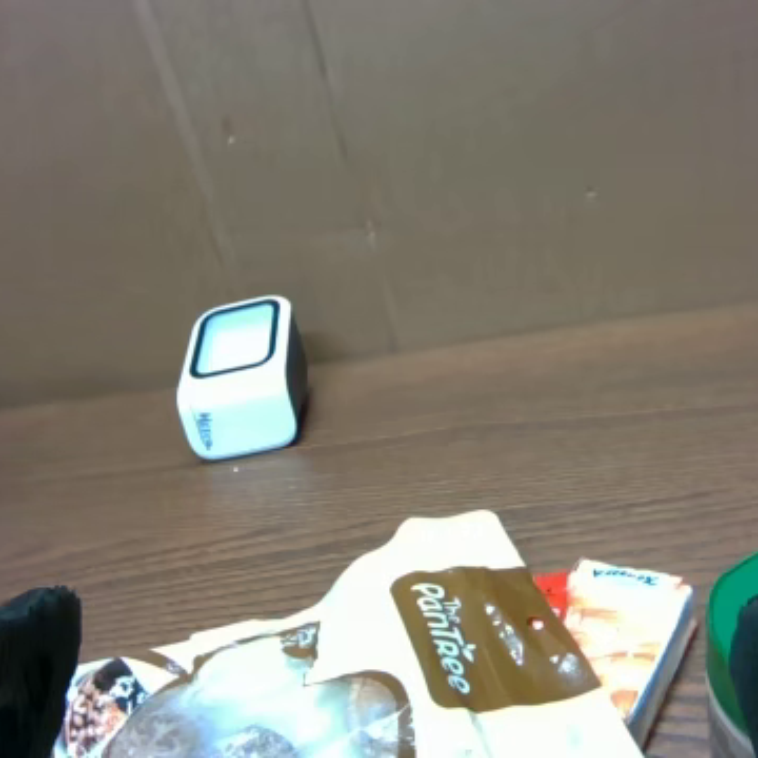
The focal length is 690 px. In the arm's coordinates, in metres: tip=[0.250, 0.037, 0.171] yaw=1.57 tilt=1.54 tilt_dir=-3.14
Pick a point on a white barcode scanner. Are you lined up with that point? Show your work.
White barcode scanner: at (243, 380)
Where the gripper would land if it went straight down: below the picture
Offset right in the picture ≈ -0.158 m
Offset up in the picture ≈ 0.387 m
Picture right, in the arm's axes = (cos(yaw), sin(yaw)) = (cos(1.57), sin(1.57)) = (0.001, 1.000)
Picture up, in the arm's axes = (-sin(yaw), cos(yaw)) = (-1.000, 0.001)
Move = offset right · picture right + offset up · picture up = -0.158 · (0.001, 1.000) + 0.387 · (-1.000, 0.001) = (-0.387, -0.158) m
New position = tip + move = (0.250, 0.037) + (-0.387, -0.158) = (-0.137, -0.121) m
Length of the move = √((-0.387)² + (-0.158)²) = 0.418 m
Lined up (within 0.02 m)? 0.418 ≥ 0.02, so no
